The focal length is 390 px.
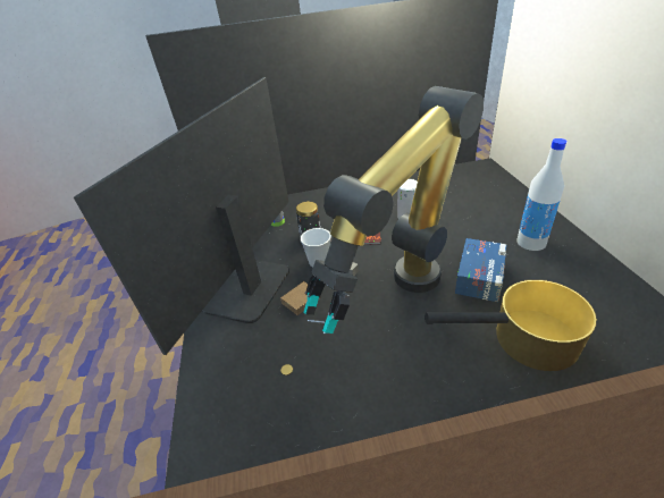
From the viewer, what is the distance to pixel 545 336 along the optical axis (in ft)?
2.81

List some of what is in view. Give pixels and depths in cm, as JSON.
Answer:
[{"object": "cup", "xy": [313, 239], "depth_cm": 112.5}, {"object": "jar", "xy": [308, 217], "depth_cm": 114.9}, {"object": "box", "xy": [481, 270], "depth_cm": 95.5}, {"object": "bottle", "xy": [543, 201], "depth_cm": 99.5}]

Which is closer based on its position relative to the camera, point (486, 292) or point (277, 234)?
point (486, 292)

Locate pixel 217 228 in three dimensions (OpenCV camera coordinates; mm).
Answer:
(-261, -46, 894)

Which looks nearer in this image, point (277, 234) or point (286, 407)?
point (286, 407)

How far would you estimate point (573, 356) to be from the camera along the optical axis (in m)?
0.78

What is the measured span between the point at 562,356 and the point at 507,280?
0.895 ft

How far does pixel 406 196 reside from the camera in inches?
46.58

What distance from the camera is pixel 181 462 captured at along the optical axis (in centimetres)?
71.8

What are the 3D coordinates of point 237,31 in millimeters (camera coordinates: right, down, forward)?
(-297, -683, 1238)

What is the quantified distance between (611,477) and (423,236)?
52.8 centimetres

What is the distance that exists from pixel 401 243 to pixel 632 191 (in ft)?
1.86

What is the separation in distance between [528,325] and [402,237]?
341mm

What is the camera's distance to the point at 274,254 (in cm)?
117.8

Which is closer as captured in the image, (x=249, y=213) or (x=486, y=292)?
(x=486, y=292)

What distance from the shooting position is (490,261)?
0.98 meters

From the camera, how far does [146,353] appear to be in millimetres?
1986

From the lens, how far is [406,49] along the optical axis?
137.2 centimetres
